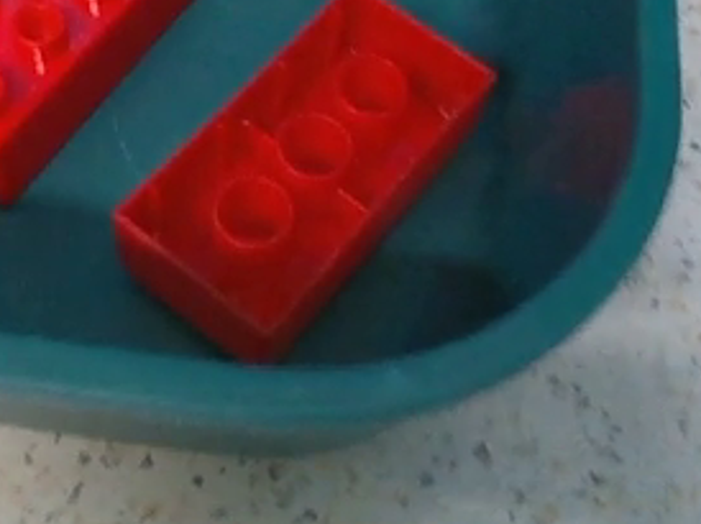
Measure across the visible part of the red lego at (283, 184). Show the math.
True size ≈ 6.5 cm
Opposite edges: (176, 309), (421, 24)
Size in pixels = sqrt((421 - 176)^2 + (309 - 24)^2) = 376 px
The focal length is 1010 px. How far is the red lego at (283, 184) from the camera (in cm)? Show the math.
Distance = focal length * true size / size in pixels = 1010 * 6.5 / 376 = 17.5 cm
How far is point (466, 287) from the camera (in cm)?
17.7
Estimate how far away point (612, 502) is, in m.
0.165
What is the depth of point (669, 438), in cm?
17.1
